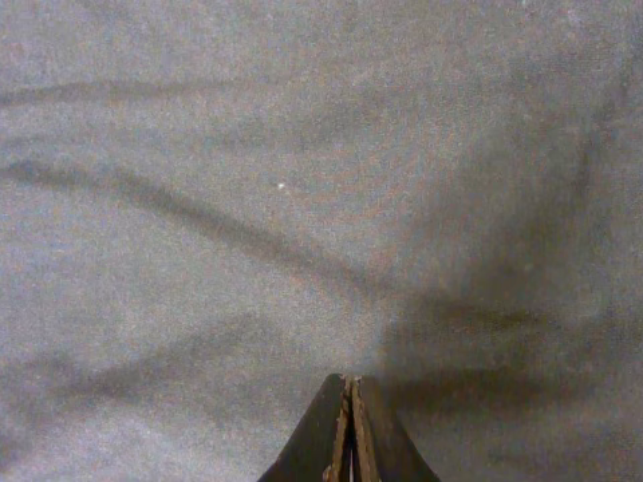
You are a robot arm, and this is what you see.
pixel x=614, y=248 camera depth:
13.4 cm
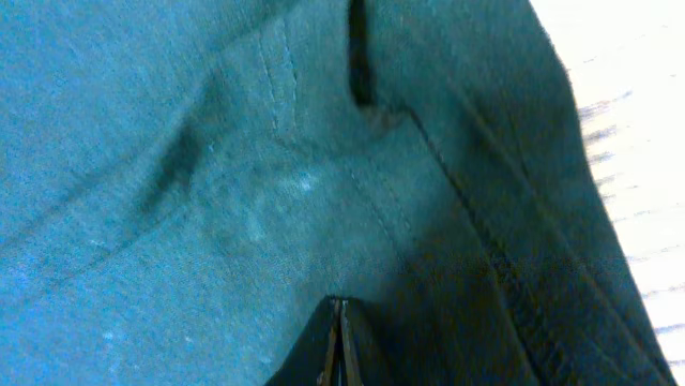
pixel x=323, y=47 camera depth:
8.5 cm
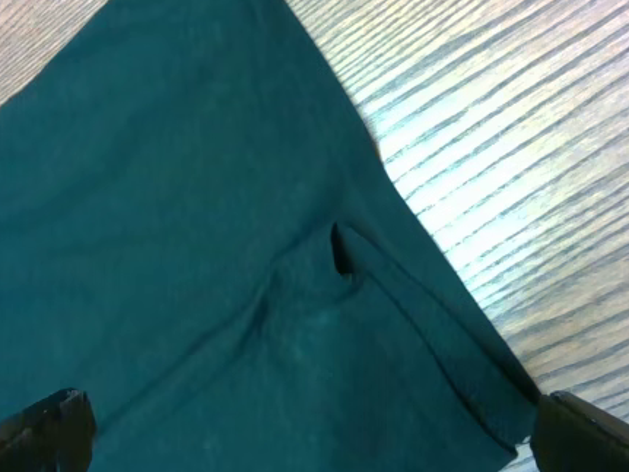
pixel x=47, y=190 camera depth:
28.5 cm
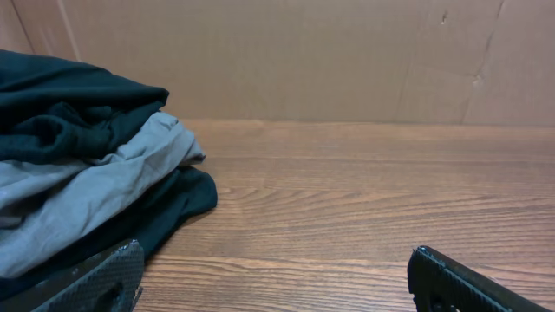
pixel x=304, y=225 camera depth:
34.1 cm
